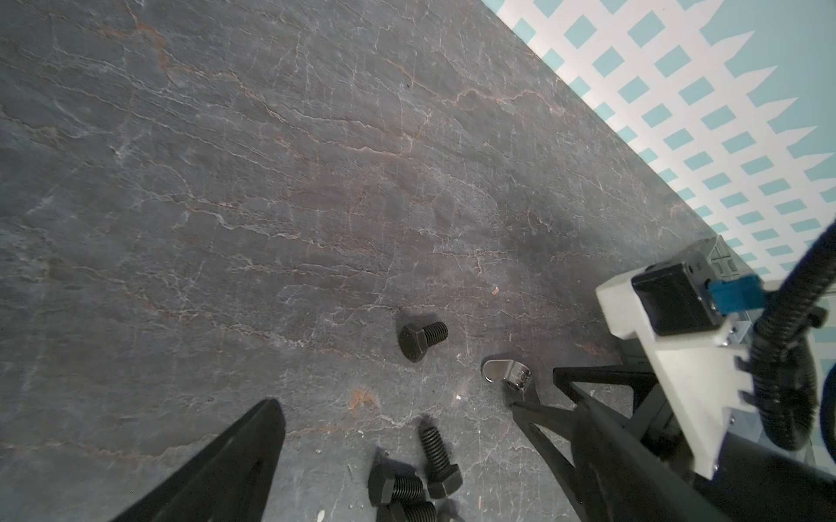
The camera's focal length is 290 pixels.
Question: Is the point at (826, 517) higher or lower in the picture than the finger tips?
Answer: lower

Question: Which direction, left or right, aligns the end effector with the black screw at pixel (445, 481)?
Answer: right

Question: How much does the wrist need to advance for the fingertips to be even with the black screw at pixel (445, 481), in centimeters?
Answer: 3.9 cm

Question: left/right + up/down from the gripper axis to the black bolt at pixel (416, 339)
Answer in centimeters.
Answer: 0.3 cm left / 4.8 cm down

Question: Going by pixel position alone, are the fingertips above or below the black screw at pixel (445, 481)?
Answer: above

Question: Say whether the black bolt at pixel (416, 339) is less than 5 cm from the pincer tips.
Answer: no

